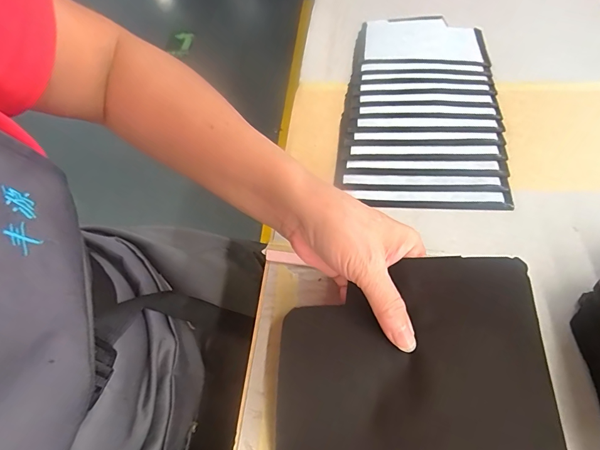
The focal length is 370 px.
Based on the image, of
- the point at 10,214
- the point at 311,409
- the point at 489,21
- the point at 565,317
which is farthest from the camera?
the point at 489,21

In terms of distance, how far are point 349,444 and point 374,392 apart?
0.035 meters

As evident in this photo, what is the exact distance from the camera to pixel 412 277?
0.791ft

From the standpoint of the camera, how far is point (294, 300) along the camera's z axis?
0.996 feet

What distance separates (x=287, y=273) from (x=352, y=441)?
0.141 meters

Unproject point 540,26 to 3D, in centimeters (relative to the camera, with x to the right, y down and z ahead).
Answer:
(42.4, -35.0, 61.8)

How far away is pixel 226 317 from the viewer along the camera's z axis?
0.401m

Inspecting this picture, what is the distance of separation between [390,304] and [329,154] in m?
0.217

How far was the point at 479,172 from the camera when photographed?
35.1 cm

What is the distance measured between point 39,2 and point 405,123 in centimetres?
32.0

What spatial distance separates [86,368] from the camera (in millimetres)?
224

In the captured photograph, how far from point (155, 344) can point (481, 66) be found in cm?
47.8

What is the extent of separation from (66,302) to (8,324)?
3.2 centimetres

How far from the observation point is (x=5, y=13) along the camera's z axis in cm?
24.6

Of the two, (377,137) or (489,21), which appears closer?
(377,137)

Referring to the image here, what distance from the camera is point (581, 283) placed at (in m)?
0.271

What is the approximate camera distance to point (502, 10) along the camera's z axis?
67.3 centimetres

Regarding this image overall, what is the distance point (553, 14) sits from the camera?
0.585 m

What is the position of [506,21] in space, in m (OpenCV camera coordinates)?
(0.395, -0.385, 0.674)

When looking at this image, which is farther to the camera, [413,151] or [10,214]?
[413,151]

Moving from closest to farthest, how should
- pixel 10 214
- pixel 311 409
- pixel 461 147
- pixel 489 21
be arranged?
1. pixel 10 214
2. pixel 311 409
3. pixel 461 147
4. pixel 489 21

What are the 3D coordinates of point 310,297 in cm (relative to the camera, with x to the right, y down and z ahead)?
(1.0, 6.1, 30.4)

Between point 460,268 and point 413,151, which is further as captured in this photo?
point 413,151
